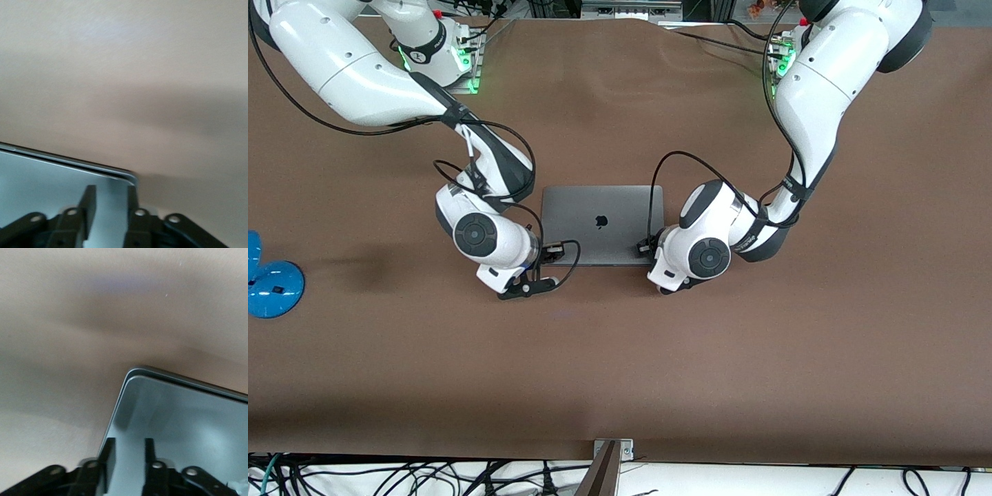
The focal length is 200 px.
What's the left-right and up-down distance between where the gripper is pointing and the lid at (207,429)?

70 mm right / 10 mm up

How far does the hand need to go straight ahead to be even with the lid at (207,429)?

19 mm

